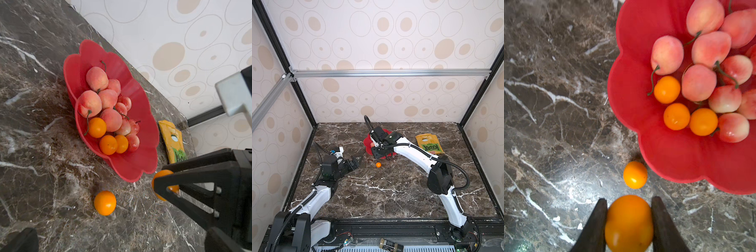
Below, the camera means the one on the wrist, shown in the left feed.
Q: how far are the fingertips from the orange fruit at (161, 173)? ~114 millimeters
